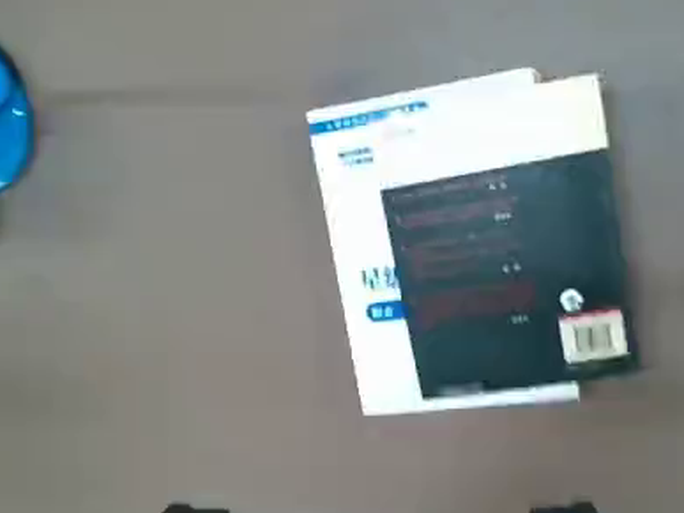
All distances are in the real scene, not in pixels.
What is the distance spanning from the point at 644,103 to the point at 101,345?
1.722ft

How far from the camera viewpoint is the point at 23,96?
66.2cm

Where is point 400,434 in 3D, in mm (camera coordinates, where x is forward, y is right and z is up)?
(581, 51, -154)

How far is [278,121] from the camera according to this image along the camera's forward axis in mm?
583

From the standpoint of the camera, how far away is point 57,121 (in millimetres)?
658

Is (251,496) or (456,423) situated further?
(251,496)

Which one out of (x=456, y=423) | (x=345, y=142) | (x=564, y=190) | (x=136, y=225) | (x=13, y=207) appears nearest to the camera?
(x=564, y=190)

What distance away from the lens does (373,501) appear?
0.598 m

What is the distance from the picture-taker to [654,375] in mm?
500

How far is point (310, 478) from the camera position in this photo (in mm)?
617

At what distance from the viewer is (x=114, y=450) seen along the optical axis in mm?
689

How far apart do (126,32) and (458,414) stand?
430mm

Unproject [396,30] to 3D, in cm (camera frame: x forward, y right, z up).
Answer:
(53.9, 4.4, 17.3)

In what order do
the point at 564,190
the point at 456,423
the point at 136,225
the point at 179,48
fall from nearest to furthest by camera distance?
the point at 564,190 → the point at 456,423 → the point at 179,48 → the point at 136,225

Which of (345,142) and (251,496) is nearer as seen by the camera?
(345,142)

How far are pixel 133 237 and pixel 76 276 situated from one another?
0.075m

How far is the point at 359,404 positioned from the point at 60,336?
305mm

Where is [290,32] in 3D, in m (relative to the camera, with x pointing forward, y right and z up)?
(0.569, -0.039, 0.178)

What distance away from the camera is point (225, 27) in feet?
1.931

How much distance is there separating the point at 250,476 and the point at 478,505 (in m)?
0.214

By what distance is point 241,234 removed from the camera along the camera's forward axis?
608 millimetres

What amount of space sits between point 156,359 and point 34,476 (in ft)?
0.675

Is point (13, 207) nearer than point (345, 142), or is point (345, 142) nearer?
point (345, 142)
